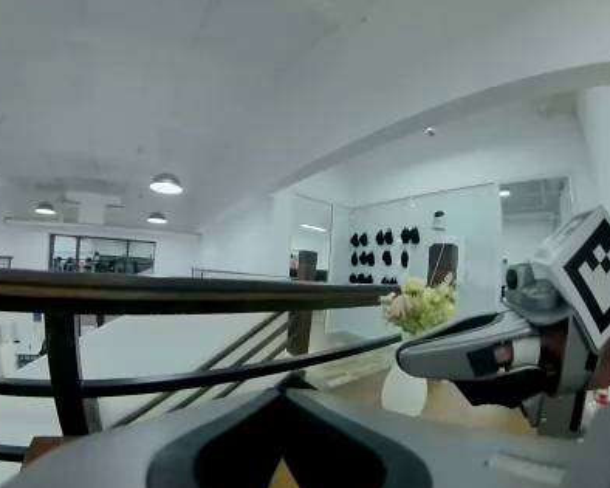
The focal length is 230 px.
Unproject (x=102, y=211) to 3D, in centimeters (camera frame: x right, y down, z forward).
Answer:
(-453.3, -90.5, 422.3)

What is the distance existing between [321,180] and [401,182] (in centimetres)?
132.6

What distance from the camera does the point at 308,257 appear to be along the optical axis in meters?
2.470

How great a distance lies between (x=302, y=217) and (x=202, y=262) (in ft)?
9.275

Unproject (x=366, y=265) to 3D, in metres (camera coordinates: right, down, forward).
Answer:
(1.109, 0.377, 4.189)

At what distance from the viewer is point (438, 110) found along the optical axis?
1.392 meters

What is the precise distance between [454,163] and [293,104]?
7.626ft

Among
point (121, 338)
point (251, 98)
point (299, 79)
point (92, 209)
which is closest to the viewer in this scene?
point (121, 338)

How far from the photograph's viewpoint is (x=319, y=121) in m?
2.278

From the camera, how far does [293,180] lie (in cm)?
281.1

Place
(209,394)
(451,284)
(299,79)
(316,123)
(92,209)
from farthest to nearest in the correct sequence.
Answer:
(92,209) → (299,79) → (316,123) → (209,394) → (451,284)

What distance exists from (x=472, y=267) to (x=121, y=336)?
12.759ft

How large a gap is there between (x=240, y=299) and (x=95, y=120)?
13.744ft

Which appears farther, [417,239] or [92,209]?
[92,209]

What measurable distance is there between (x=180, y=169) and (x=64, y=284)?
15.846 feet

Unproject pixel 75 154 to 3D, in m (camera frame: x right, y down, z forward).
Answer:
(-4.167, -1.876, 3.100)

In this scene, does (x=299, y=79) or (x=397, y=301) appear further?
(x=299, y=79)

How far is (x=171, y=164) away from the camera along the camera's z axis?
4.116 metres

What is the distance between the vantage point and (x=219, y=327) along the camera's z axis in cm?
188.7

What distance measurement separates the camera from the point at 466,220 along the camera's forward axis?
9.594ft

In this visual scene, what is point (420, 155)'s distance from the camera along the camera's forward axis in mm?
3487

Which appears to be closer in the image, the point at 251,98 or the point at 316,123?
the point at 316,123

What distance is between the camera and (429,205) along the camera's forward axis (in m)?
3.391
